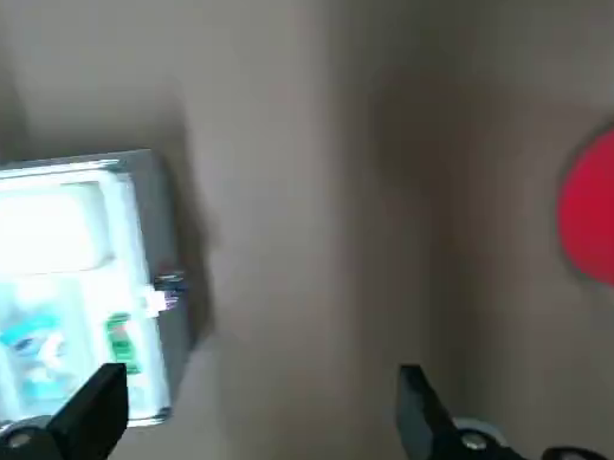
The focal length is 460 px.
### Assess if the spot at pixel (321, 394) is at a larger distance from the camera than the spot at pixel (12, 77).
yes

### Okay, the spot at pixel (130, 389) versus the spot at pixel (232, 227): which one's closer to the camera?
The spot at pixel (130, 389), by the look of it.

### hey which is further back, the spot at pixel (335, 91) or the spot at pixel (501, 335)
The spot at pixel (501, 335), I'd say.

### Compute the depth of the spot at pixel (227, 99) in camera coordinates. Measure in cm.
I'd say 47.3 cm.

### If you stretched a string from the spot at pixel (335, 91) straight to the spot at pixel (232, 227), how long would it be, in cm?
Roughly 18.3 cm in a straight line.

